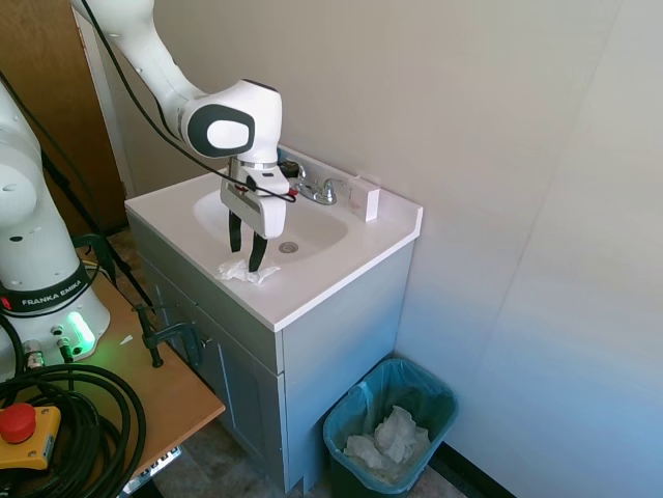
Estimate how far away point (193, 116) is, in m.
0.629
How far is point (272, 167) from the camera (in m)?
0.747
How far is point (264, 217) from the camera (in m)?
0.714
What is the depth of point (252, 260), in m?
0.795
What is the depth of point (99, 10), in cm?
50.6
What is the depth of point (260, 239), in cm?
77.3
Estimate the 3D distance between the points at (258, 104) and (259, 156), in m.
0.087
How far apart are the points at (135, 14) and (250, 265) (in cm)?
44.6
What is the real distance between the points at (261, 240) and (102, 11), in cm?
41.7
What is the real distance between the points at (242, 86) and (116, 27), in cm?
19.5
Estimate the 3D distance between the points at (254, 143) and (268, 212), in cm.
12.0
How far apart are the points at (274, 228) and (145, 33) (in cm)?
35.7
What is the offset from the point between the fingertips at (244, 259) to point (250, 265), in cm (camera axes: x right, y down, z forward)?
1.9, 0.9, -4.2
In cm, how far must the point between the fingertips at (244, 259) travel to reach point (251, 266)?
5.1
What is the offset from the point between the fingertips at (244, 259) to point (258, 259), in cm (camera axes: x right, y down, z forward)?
3.6, -0.1, -4.3
